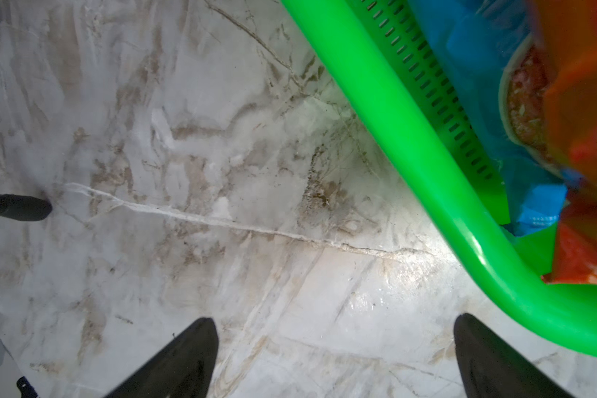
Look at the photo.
**What's the fingertip-to-target distance if the target is the blue bag seen at (x=470, y=36)? I need it in cm.**
Roughly 12.5 cm

